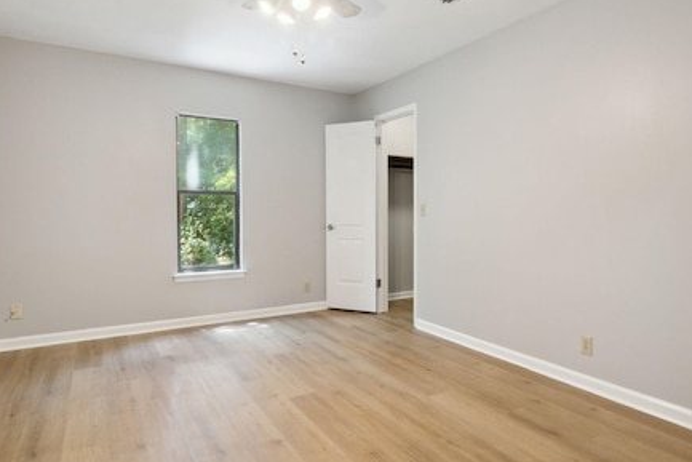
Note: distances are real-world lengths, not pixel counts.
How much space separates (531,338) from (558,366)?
278 mm

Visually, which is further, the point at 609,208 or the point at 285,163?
the point at 285,163

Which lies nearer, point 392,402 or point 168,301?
point 392,402

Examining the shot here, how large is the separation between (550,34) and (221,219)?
362 centimetres

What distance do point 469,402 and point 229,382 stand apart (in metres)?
1.64

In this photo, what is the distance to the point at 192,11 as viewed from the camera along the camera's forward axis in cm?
317

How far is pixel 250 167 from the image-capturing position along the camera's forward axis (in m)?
4.78

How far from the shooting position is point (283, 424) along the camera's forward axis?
7.85ft

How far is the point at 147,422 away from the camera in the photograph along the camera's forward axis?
2.45 m

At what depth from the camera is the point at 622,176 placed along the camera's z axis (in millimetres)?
2534

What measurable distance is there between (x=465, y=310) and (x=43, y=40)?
441 cm

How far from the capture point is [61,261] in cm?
397

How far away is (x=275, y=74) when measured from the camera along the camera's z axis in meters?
4.63

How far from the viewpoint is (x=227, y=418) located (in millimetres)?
2490

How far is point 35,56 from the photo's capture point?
3.84 metres

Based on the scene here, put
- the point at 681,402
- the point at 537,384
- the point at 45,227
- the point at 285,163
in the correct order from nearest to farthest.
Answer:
1. the point at 681,402
2. the point at 537,384
3. the point at 45,227
4. the point at 285,163

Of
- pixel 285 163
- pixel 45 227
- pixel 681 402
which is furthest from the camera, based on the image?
pixel 285 163

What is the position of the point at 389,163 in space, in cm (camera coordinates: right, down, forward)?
(59, -90, 558)

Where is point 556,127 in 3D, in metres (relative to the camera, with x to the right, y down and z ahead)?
(1.53, -0.75, 2.93)

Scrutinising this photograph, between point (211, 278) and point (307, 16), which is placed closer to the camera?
point (307, 16)

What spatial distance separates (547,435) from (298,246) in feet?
11.4

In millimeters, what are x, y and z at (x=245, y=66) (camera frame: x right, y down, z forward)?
(-1021, -1696, 4373)

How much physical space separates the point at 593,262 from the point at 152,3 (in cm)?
355
